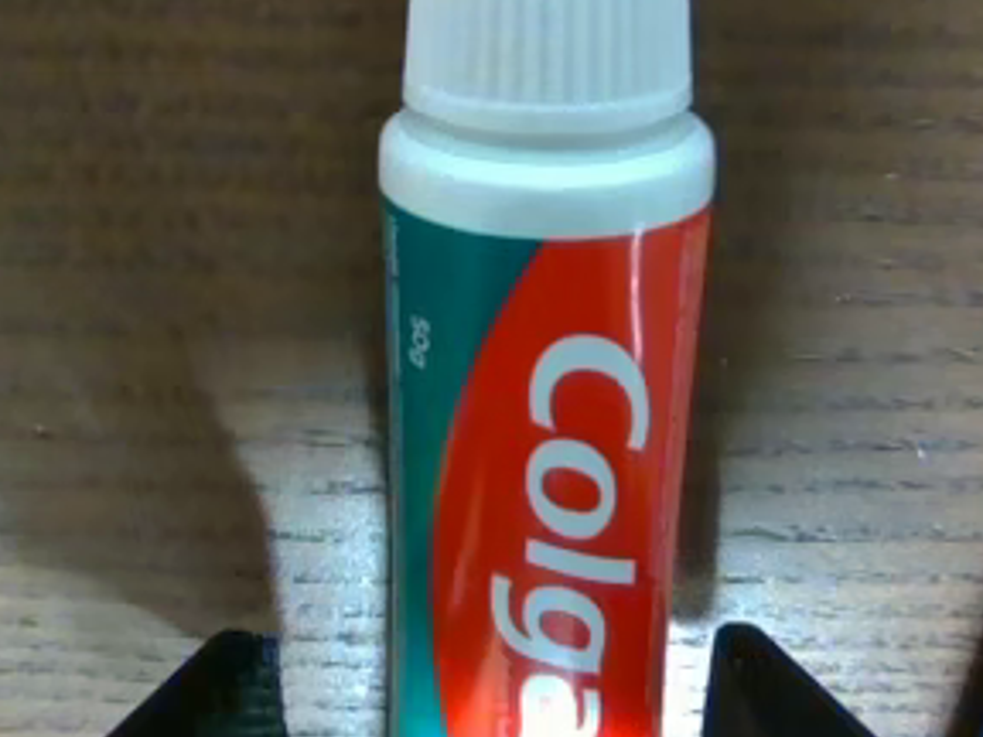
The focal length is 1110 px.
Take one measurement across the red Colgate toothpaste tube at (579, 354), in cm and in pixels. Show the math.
True size ≈ 2.0 cm
Endpoints: (390, 354), (694, 354)
Size in the image = 694 - 390 = 304 px
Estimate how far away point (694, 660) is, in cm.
10.5
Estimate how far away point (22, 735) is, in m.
0.104
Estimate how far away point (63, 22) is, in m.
0.080
